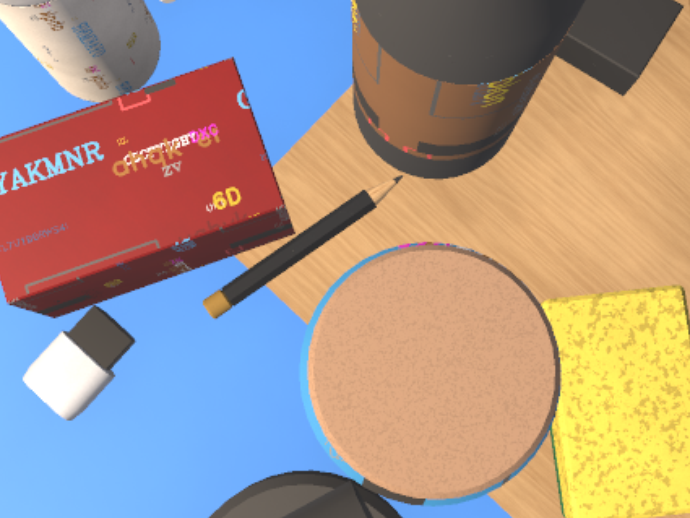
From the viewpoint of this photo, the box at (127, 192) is 0.44 metres away.
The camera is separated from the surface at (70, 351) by 0.48 metres.
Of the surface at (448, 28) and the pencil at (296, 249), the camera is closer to the surface at (448, 28).
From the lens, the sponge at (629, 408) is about 0.47 metres away.
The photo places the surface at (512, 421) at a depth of 0.36 metres.
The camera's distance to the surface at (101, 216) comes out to 0.44 metres.
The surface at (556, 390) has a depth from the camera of 0.36 metres.
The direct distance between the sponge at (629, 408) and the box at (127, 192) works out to 0.22 metres.
